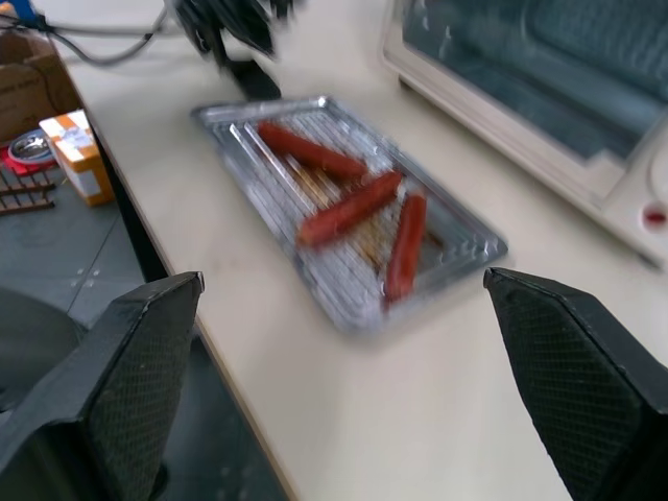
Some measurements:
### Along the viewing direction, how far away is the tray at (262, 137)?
12.9 inches.

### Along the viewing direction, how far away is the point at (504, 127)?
13.2 inches.

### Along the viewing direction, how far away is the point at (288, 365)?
8.6 inches.

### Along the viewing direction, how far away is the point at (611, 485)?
2.5 inches.

